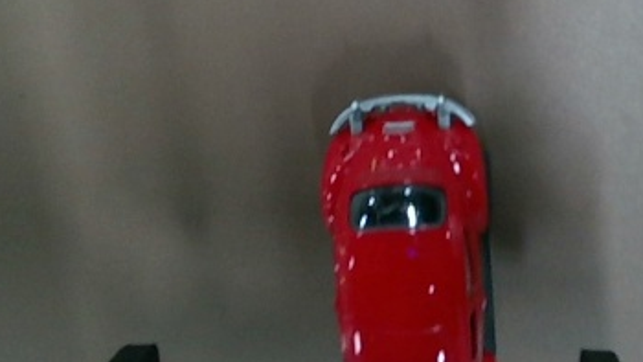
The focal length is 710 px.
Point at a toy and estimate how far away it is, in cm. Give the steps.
Pixel: (405, 181)
Edges: (337, 289), (490, 281)
Size in pixels = √((490 - 337)² + (289 - 281)²) = 153 px
Real size ≈ 3.8 cm
Distance = focal length · real size / size in pixels = 710 · 3.8 / 153 = 17.6 cm
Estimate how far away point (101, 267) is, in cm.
21.8
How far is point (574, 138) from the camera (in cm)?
19.9
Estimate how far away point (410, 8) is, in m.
0.195
